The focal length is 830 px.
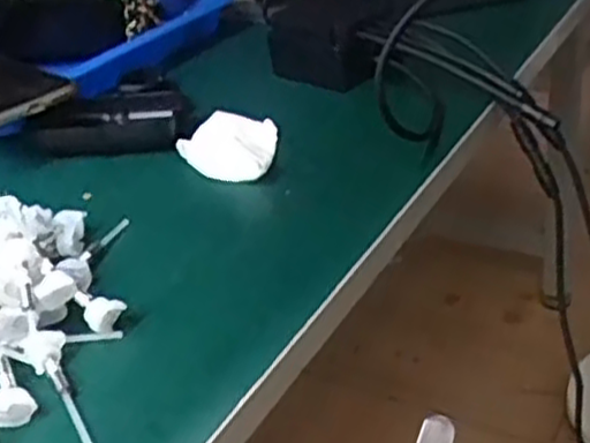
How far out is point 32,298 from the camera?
39.6cm

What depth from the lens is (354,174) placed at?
1.669ft

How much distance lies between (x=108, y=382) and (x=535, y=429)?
94.9 cm

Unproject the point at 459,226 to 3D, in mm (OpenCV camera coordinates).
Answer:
(265, 8, 1340)

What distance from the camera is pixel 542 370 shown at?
1.237 meters

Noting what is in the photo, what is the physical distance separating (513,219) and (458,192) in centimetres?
9.6

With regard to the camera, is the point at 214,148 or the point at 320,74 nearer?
the point at 214,148

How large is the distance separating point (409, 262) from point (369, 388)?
0.787ft

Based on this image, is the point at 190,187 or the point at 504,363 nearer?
the point at 190,187

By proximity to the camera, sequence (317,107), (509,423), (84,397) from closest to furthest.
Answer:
1. (84,397)
2. (317,107)
3. (509,423)

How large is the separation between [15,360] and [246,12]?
1.491 feet

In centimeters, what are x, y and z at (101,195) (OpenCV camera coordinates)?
(-11.8, -1.6, 51.2)

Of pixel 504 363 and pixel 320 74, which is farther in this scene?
pixel 504 363

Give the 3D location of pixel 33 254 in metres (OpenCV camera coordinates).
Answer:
(-0.125, 0.016, 0.402)

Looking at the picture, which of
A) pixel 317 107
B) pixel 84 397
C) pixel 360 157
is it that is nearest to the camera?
pixel 84 397

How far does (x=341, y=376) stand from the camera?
1239mm

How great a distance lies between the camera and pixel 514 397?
1.217 m

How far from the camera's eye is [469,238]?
134.5 centimetres

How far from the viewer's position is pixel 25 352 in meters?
0.386

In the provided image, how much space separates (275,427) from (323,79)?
702 mm

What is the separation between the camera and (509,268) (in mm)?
1324

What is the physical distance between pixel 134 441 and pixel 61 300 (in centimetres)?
9.0

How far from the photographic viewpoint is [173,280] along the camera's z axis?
446 millimetres
